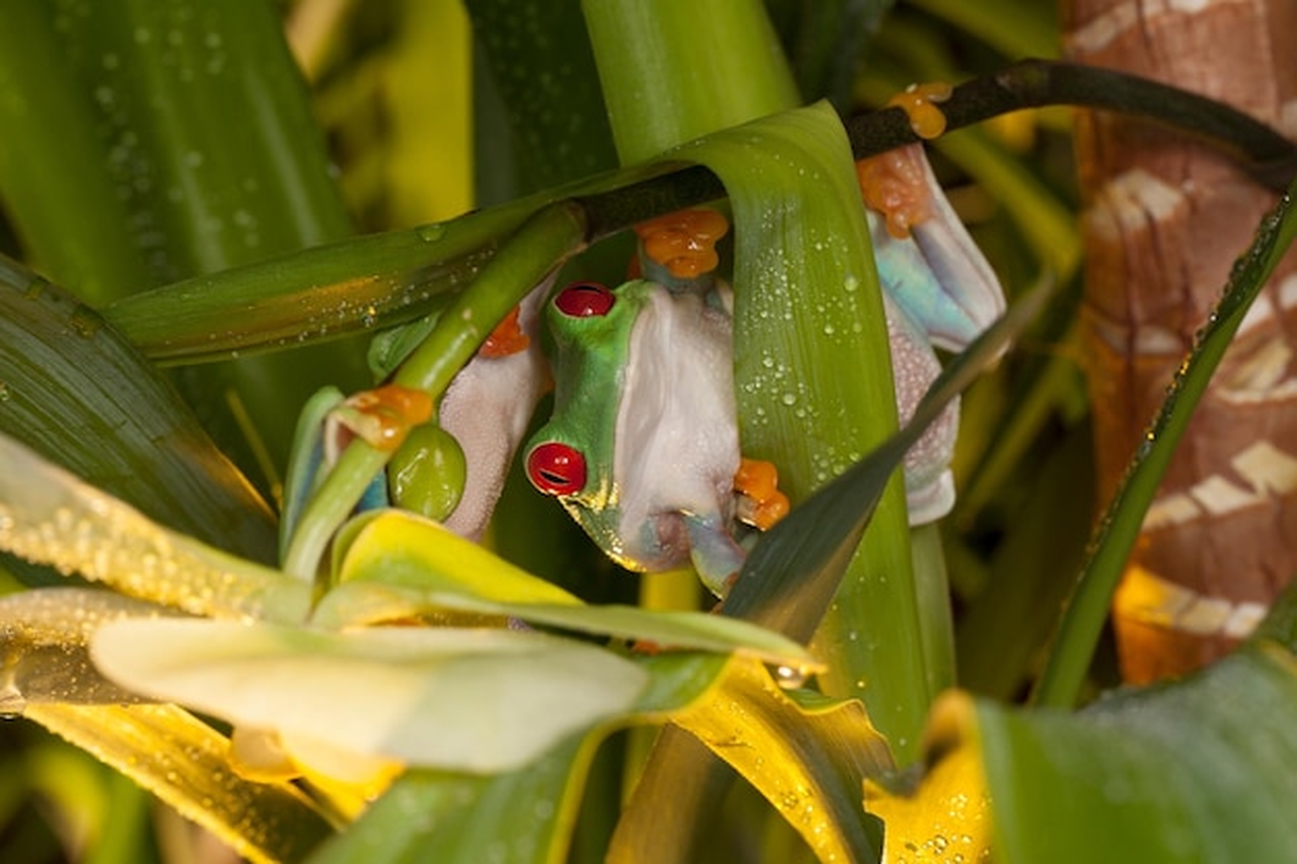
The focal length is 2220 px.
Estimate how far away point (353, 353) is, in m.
0.24
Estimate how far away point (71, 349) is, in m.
0.17
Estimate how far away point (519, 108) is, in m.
0.23
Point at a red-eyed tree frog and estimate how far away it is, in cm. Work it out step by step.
Location: (682, 380)
Endpoints: (537, 487), (976, 251)
Size in the image = √((976 - 537)² + (487 - 251)²) = 498 px
Actual size ≈ 4.5 cm
Distance from the camera = focal length · actual size / size in the image = 2220 · 4.5 / 498 = 20.1 cm
